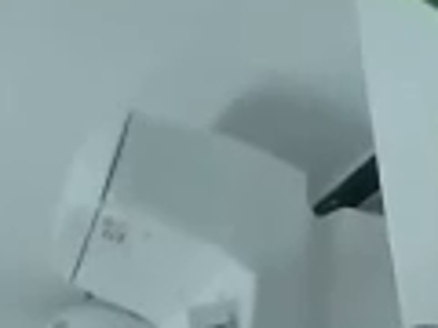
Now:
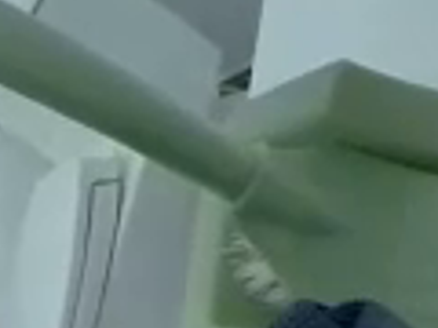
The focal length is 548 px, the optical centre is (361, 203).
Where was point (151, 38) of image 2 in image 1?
[237, 170]
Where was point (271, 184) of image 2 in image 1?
out of view
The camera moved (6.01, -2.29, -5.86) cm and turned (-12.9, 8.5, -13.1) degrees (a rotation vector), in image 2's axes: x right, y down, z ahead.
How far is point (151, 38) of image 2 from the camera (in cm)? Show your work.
Same point in image 1: (237, 170)
Lens distortion: too large to triangulate
Depth by eye ≈ 82.3 cm
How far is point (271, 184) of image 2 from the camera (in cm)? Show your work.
Same point in image 1: out of view, so can't triangulate
Depth by eye ≈ 13.5 cm
